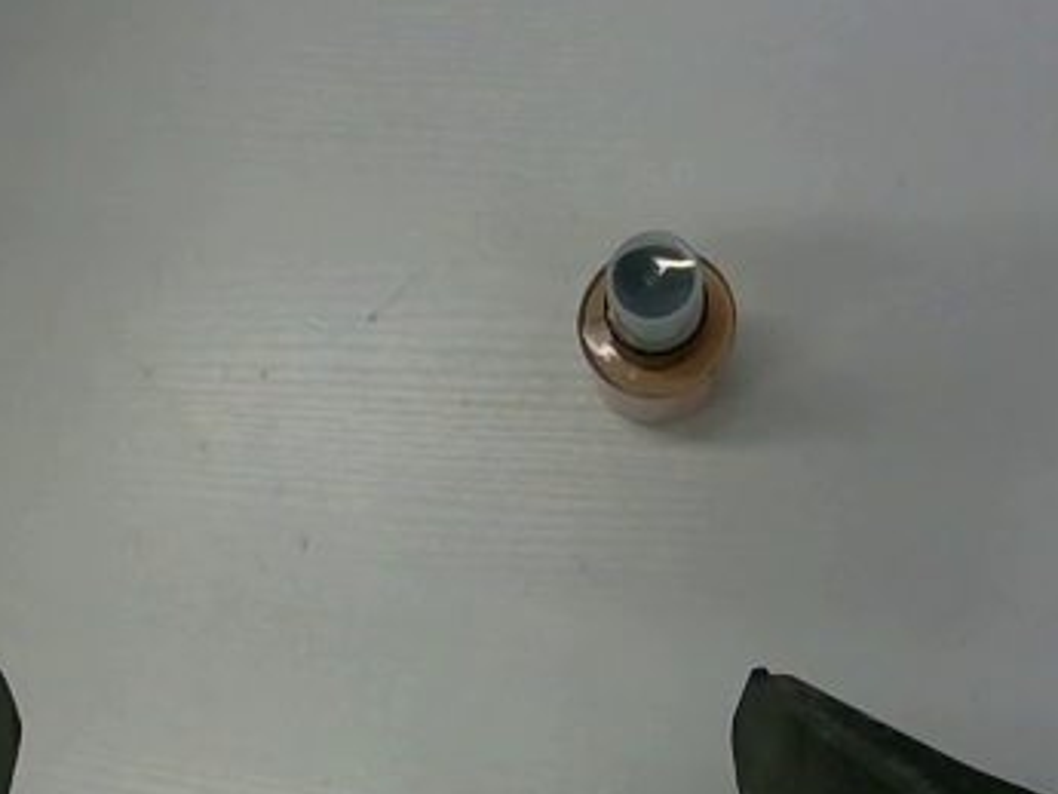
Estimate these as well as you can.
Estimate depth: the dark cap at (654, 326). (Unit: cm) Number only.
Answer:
25
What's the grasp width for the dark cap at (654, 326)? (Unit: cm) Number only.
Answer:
2
